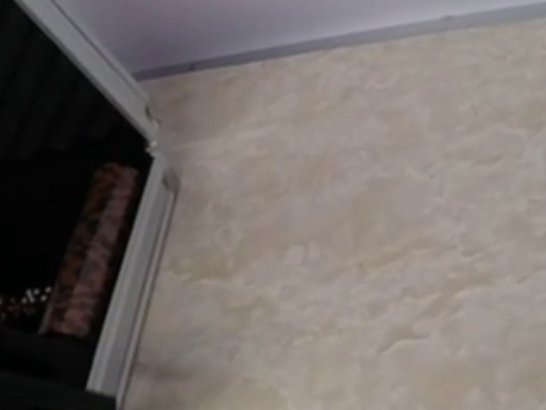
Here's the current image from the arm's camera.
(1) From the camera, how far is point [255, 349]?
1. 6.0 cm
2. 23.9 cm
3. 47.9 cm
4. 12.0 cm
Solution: 3
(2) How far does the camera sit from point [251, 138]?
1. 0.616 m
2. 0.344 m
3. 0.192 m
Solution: 1
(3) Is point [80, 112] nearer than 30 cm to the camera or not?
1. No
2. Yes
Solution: 1
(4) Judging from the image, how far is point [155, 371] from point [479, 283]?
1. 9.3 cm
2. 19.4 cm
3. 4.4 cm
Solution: 2
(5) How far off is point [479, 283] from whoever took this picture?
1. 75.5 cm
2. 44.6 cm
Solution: 2
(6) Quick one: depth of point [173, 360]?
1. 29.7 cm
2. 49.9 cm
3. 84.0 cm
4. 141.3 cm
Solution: 2
